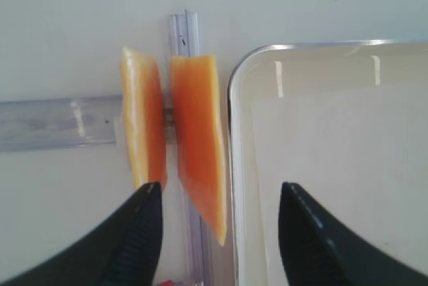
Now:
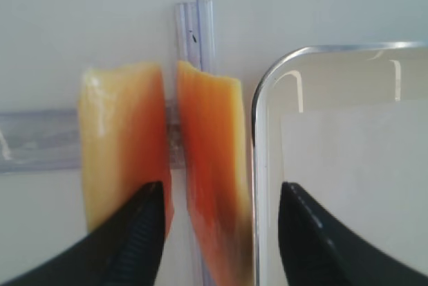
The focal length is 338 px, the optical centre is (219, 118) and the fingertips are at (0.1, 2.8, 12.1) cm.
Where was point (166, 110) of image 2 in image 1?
[162, 97]
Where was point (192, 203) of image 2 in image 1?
[182, 170]
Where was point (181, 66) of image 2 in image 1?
[174, 59]
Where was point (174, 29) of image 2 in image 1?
[168, 34]
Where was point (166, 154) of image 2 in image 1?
[163, 132]
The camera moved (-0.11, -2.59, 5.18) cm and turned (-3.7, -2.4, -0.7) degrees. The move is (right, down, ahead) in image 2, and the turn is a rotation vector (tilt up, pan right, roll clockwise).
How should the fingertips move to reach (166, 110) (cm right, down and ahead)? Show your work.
Same point in image 1: (162, 97)
Lens distortion: small
With the camera's turn undone = (162, 97) rotated by (3.7, 2.4, 0.7) degrees = (177, 75)
Shift in y = 75 - 110 = -35 px
Pixels from centre = 75 - 118 = -43 px
Depth = (focal length × move down - pixels from centre × move ahead) / shift = (338 × (-2.59) - (-43) × 5.18) / (-35) = (-875.42 - (-222.74)) / (-35) = -652.68 / (-35) = 18.6 cm
Right of the camera = (x - centre x) × depth / focal length = (166 - 219) × 18.6 / 338 = -2.9 cm
Down from the camera = (y - centre y) × depth / focal length = (110 - 118) × 18.6 / 338 = -0.4 cm
From the fingertips = (right, down, depth) - fingertips = (-2.9, -0.4, 18.6) - (0.1, 2.8, 12.1) = (-3.0, -3.2, 6.5) cm
If I closed now, would that point be between the fingertips? no
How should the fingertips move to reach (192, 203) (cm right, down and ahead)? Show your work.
Same point in image 1: (182, 170)
Lens distortion: small
With the camera's turn undone = (182, 170) rotated by (3.7, 2.4, 0.7) degrees = (196, 147)
Shift in y = 147 - 203 = -56 px
Pixels from centre = 147 - 118 = 29 px
Depth = (focal length × move down - pixels from centre × move ahead) / shift = (338 × (-2.59) - 29 × 5.18) / (-56) = (-875.42 - 150.22) / (-56) = -1025.64 / (-56) = 18.3 cm
Right of the camera = (x - centre x) × depth / focal length = (192 - 219) × 18.3 / 338 = -1.5 cm
Down from the camera = (y - centre y) × depth / focal length = (203 - 118) × 18.3 / 338 = 4.6 cm
From the fingertips = (right, down, depth) - fingertips = (-1.5, 4.6, 18.3) - (0.1, 2.8, 12.1) = (-1.6, 1.8, 6.2) cm
If I closed now, would that point be between the fingertips? no
